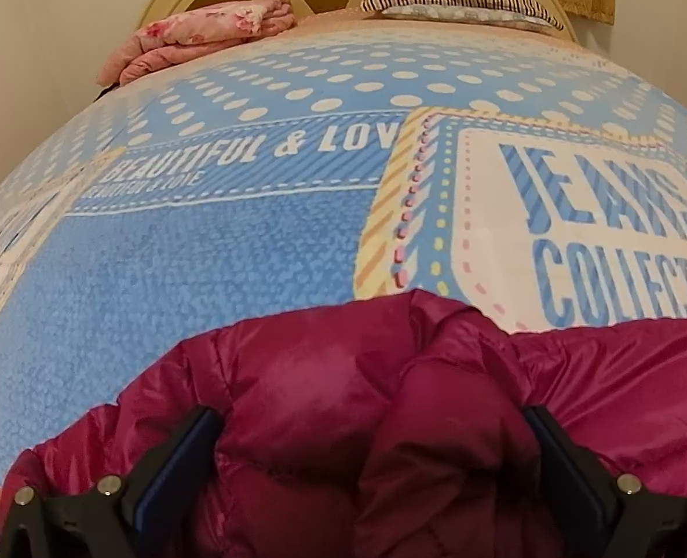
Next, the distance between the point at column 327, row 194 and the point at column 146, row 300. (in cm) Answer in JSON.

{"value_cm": 11.1}

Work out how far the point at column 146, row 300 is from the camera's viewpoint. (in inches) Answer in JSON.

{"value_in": 6.0}

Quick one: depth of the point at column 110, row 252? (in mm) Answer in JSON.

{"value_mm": 182}

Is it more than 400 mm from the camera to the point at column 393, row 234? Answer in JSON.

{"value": false}

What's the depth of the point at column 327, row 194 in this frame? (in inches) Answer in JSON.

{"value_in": 7.6}

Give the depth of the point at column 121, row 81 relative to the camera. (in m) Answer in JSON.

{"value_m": 0.713}

